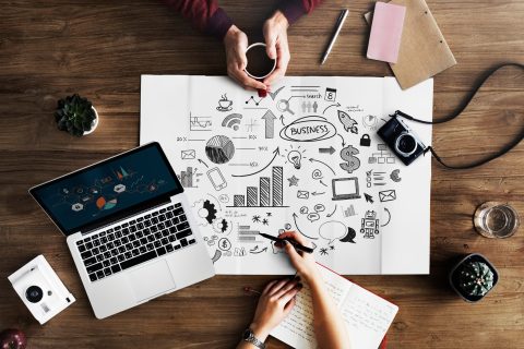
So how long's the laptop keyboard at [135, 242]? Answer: Around 0.27 m long.
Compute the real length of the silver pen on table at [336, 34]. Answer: I'd guess 0.15 m.
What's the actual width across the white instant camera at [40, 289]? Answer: Around 0.10 m, I'd say.
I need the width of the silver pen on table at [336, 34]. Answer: About 0.01 m.
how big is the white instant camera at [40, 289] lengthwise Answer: Probably 0.14 m.
